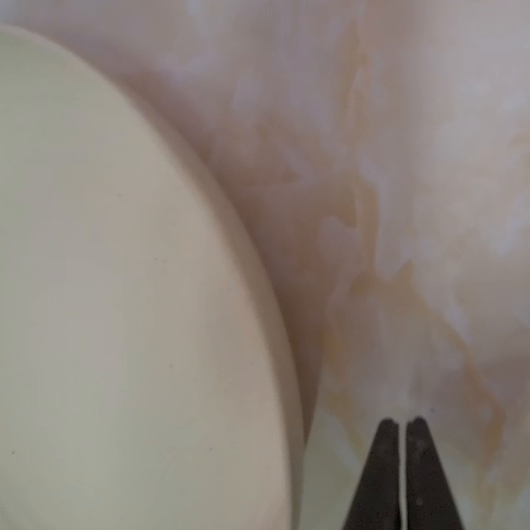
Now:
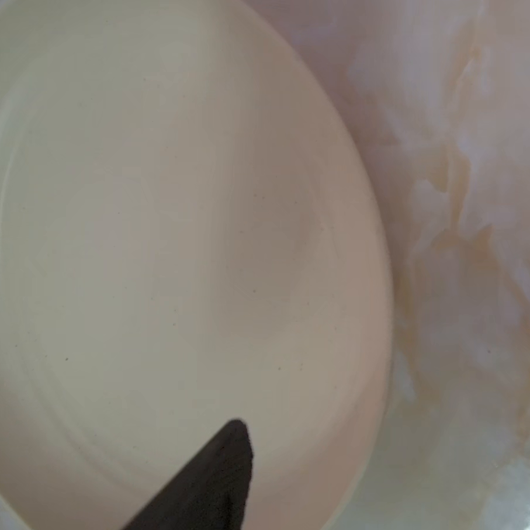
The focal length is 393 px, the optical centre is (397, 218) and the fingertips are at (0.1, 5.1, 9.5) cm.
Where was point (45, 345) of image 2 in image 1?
out of view
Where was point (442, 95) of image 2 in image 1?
[334, 115]
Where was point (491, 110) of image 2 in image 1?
[390, 124]
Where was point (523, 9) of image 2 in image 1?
out of view
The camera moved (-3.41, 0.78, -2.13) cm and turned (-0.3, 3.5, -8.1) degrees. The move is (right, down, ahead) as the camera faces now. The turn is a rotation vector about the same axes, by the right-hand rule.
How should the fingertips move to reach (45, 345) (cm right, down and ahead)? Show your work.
Same point in image 1: out of view, so can't triangulate
Depth ≈ 17.9 cm
Right of the camera ≈ -16.1 cm
Down from the camera ≈ 5.4 cm
Offset = (right, down, depth) - fingertips = (-16.1, 5.4, 17.9) - (0.1, 5.1, 9.5) = (-16.2, 0.3, 8.4) cm
Between the fingers? no
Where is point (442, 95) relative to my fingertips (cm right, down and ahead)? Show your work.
Same point in image 1: (334, 115)
Lens distortion: small
Corrected for the turn = (334, 115) rotated by (0.3, -3.5, 8.1) degrees = (325, 102)
Disparity in x = 325 - 442 = -117 px
Pixels from centre = 325 - 397 = -72 px
Depth = (focal length · move right - pixels from centre · move ahead) / disparity = (393 · (-3.41) - (-72) · (-2.13)) / (-117) = (-1340.13 - 153.36) / (-117) = -1493.49 / (-117) = 12.8 cm
Right of the camera ≈ 1.4 cm
Down from the camera ≈ -3.7 cm
Offset = (right, down, depth) - fingertips = (1.4, -3.7, 12.8) - (0.1, 5.1, 9.5) = (1.3, -8.8, 3.3) cm
Between the fingers? no
